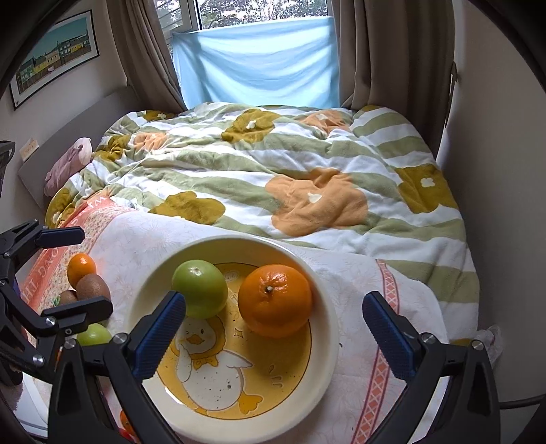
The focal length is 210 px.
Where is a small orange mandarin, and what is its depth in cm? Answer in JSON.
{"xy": [275, 296], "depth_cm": 14.4}
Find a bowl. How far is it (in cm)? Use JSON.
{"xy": [262, 386], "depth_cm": 14.1}
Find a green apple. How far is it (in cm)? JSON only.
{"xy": [203, 287], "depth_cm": 15.8}
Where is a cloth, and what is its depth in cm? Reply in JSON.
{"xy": [285, 62], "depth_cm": 94.3}
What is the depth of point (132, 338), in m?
0.062
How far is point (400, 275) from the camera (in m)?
0.226
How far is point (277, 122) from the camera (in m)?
0.703
